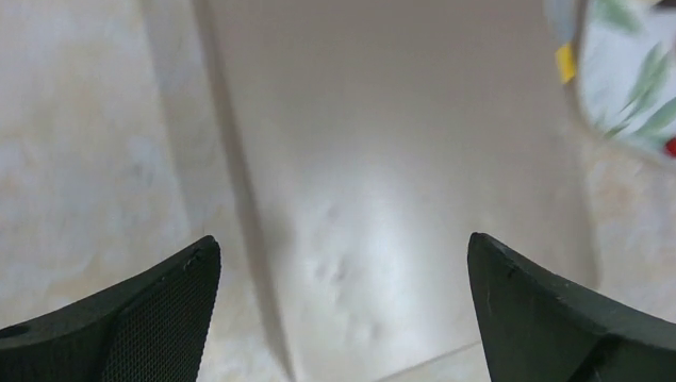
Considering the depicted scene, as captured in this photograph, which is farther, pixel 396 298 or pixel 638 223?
pixel 638 223

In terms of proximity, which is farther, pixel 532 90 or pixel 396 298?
pixel 532 90

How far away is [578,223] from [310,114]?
0.180 meters

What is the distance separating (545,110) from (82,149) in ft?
0.868

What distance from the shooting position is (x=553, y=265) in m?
0.271

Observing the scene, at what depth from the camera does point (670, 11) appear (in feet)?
1.245

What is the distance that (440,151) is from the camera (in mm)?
247

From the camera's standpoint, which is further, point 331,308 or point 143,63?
point 143,63

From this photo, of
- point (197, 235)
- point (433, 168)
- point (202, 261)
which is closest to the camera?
point (202, 261)

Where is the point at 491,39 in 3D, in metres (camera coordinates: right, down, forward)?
(0.087, -0.086, 0.259)

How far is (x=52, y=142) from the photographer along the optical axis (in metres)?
0.244

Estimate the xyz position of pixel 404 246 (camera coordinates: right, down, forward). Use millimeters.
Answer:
(34, 29, 240)

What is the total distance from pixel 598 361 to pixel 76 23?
11.07 inches

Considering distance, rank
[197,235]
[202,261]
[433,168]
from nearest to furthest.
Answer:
[202,261], [433,168], [197,235]

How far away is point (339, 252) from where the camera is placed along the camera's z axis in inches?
8.98

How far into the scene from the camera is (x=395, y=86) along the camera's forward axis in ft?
0.784

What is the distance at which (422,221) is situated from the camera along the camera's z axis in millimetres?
243

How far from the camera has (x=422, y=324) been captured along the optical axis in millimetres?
242

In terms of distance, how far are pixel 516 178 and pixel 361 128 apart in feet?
0.328

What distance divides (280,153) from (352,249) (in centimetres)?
6.0

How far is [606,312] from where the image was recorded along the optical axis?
0.084m

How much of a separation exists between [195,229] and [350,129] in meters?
0.110

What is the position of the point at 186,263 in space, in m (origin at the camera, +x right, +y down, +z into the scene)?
(-0.038, 0.018, 0.117)
